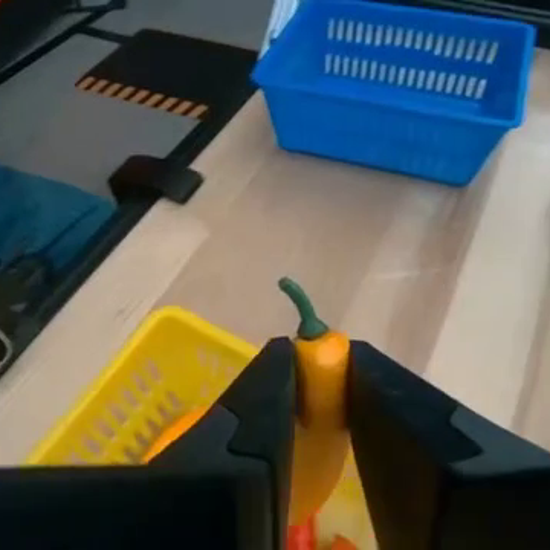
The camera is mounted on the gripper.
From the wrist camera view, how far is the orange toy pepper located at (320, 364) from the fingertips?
0.5 inches
